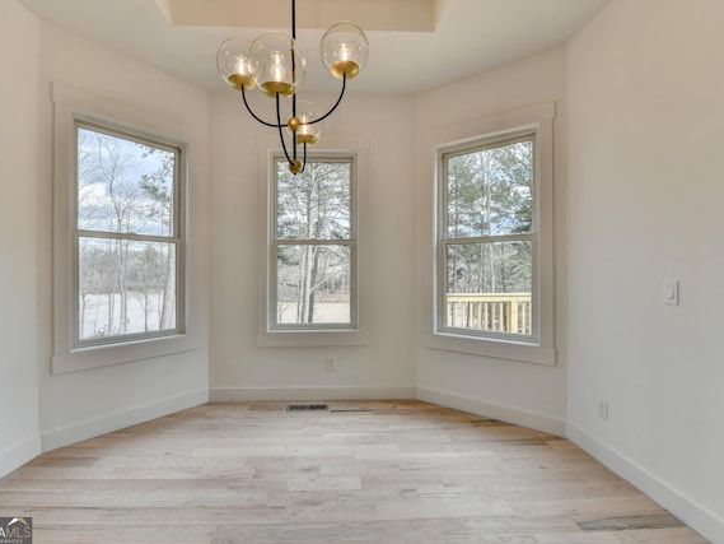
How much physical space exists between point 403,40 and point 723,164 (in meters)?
1.93

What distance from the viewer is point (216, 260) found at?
3.28 m

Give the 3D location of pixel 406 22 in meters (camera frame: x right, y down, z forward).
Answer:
(0.29, -1.63, 2.54)

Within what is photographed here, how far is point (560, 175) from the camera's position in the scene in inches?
107

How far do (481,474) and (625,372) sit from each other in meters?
0.99

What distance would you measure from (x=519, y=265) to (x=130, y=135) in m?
3.08

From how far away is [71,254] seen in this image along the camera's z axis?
2563 mm

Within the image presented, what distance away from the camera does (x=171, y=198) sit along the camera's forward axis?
316 centimetres

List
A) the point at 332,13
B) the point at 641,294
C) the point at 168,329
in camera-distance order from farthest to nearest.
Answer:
the point at 168,329 > the point at 332,13 > the point at 641,294

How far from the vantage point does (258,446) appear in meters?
2.52

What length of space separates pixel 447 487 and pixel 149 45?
3368 millimetres

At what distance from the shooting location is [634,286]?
212cm

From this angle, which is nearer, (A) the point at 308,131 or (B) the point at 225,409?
(A) the point at 308,131

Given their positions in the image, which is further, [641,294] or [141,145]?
[141,145]

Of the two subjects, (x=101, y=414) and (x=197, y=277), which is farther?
(x=197, y=277)

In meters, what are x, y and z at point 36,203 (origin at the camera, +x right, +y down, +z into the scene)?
(-2.02, -0.43, 2.39)

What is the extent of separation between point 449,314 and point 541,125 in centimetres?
158

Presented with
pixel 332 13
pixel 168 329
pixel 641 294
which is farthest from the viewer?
pixel 168 329

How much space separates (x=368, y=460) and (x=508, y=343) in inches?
52.9

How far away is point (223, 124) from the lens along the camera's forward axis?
3.28 m

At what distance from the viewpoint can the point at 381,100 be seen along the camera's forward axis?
11.0ft

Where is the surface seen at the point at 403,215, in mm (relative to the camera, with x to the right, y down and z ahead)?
(363, -486, 3376)

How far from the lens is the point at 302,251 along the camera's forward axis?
3.41 m
